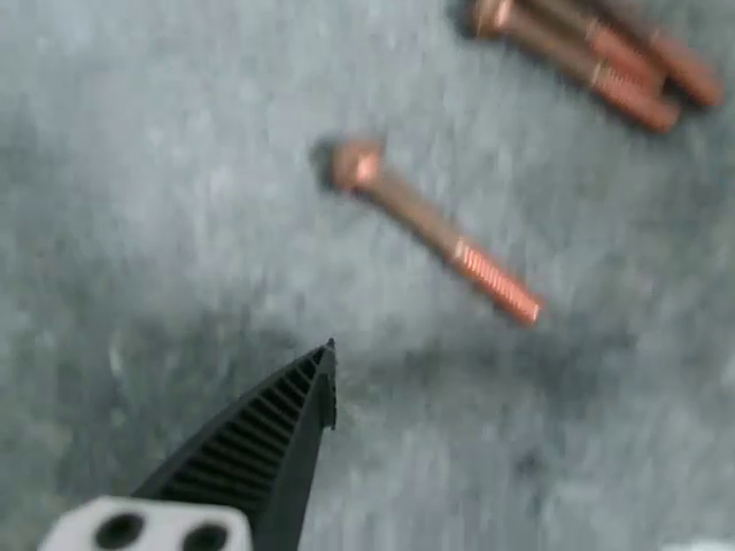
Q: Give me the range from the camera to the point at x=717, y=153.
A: ~16.6 cm
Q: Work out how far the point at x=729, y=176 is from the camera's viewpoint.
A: ~16.4 cm
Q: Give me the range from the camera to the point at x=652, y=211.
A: ~16.1 cm
